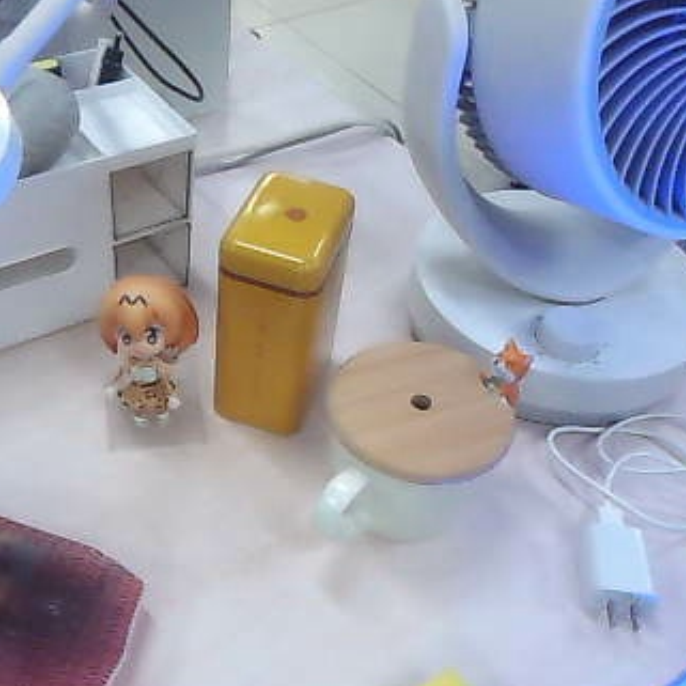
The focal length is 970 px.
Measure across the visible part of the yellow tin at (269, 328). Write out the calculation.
True size ≈ 15.2 cm
Opposite edges: (254, 424), (295, 177)
Apparent size = sqrt((295 - 254)^2 + (424 - 177)^2) = 250 px
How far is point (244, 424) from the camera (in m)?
0.623
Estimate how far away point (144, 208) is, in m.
0.640
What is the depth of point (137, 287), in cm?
54.8
